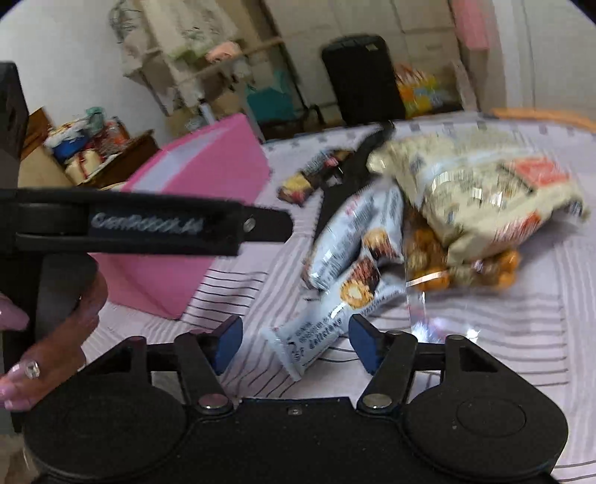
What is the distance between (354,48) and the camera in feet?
3.598

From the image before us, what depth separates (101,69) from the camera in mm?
1143

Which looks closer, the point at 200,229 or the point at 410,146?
the point at 200,229

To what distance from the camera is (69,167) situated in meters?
0.980

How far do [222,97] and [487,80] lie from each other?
1449 mm

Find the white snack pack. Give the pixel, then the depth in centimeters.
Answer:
[346, 261], 20.3 centimeters

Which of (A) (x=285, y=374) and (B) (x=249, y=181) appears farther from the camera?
(B) (x=249, y=181)

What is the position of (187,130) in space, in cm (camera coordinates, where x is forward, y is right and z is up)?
(160.9, -71.4, 84.5)

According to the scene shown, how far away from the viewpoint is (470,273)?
0.153 metres

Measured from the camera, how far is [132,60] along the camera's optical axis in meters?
1.236

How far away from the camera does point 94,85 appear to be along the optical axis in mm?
1132

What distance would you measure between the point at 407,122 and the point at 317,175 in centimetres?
20.5

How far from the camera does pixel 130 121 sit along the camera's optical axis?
1436mm

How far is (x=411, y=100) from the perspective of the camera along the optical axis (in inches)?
52.65

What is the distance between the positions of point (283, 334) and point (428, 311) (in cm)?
10.2

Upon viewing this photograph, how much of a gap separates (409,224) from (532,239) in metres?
0.115

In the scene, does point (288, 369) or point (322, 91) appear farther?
point (322, 91)

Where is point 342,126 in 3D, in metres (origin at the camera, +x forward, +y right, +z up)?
(1.535, 0.294, 0.796)
